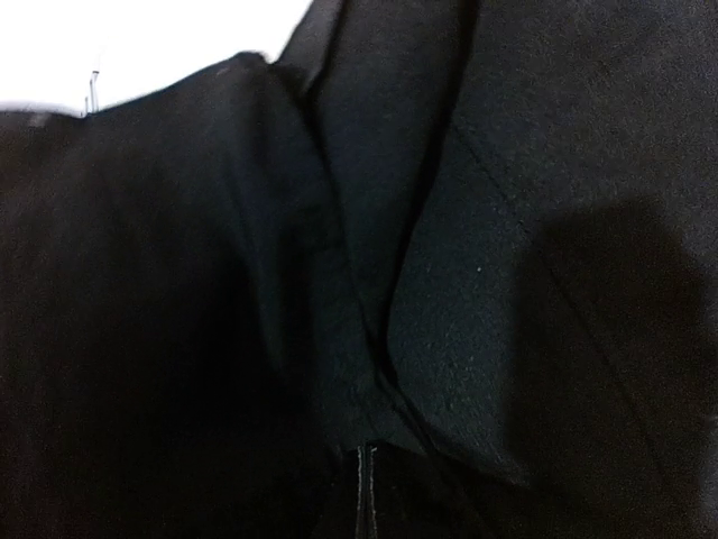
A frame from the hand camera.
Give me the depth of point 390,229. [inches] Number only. 4.4
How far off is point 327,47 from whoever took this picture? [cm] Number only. 12.0
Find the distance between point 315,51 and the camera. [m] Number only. 0.123
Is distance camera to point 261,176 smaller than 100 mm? no
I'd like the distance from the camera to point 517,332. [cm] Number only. 8.9
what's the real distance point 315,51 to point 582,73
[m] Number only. 0.091
